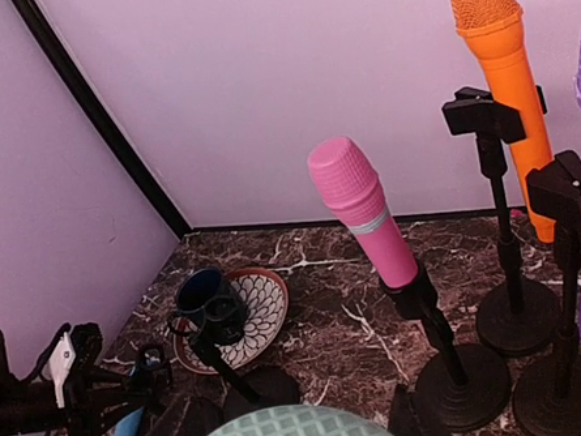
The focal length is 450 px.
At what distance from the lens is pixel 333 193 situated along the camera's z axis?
31.7 centimetres

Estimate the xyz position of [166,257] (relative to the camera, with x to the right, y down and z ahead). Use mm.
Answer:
(-293, 96, 1030)

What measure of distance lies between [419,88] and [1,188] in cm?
72.4

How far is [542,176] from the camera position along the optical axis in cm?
23.3

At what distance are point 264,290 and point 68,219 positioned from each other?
1.387 feet

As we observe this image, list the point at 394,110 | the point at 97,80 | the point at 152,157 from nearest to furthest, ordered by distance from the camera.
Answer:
the point at 394,110, the point at 97,80, the point at 152,157

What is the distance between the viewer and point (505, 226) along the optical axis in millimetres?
396

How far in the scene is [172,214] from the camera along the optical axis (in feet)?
3.334

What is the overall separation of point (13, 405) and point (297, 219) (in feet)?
2.014

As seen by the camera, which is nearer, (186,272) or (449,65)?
(449,65)

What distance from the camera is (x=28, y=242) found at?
738 millimetres

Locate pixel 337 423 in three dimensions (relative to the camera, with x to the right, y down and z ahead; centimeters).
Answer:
(0.9, 3.9, 7.8)

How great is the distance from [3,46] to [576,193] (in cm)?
91.0

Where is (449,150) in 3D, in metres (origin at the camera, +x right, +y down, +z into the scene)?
(0.235, -0.097, 0.625)

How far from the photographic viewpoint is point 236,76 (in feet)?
2.225

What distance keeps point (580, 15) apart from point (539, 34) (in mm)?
58

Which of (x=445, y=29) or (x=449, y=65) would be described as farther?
(x=449, y=65)

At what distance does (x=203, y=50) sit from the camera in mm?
665

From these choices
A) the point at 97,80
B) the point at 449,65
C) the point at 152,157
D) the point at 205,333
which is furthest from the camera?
the point at 152,157

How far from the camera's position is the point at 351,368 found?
0.560 meters

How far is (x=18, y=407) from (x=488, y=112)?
0.513 metres

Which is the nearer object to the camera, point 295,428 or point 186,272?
point 295,428

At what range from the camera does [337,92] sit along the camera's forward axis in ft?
2.066
